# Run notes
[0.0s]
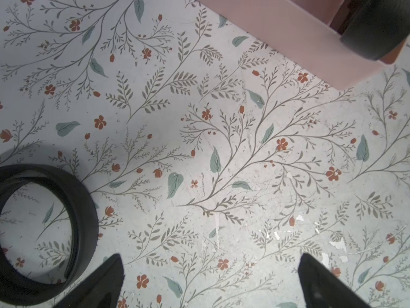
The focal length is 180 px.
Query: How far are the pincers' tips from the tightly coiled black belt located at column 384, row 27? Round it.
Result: 19 cm
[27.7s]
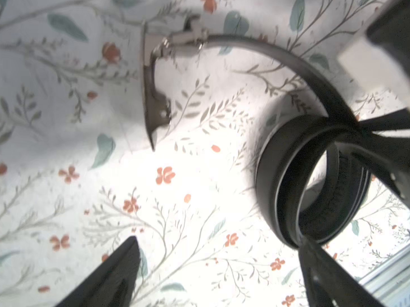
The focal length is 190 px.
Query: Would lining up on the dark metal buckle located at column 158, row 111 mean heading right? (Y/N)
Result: N
